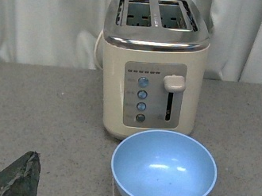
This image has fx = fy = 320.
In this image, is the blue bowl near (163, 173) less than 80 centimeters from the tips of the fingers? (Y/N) Y.
